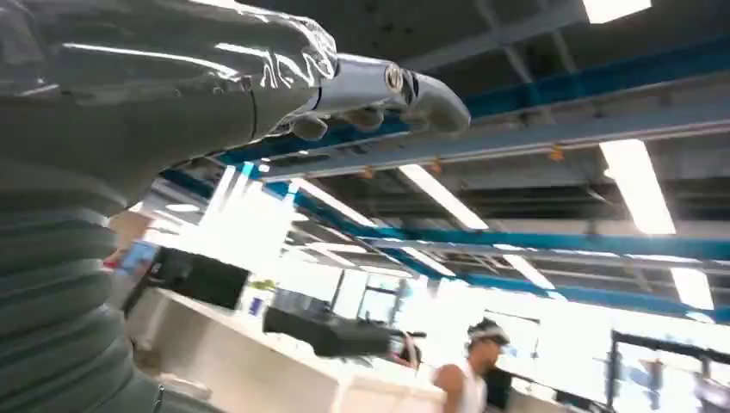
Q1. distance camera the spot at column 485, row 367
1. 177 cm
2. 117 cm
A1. 1.

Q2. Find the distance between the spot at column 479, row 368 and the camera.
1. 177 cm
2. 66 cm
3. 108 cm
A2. 1.

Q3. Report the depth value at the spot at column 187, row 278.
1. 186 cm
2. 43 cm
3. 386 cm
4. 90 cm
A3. 4.

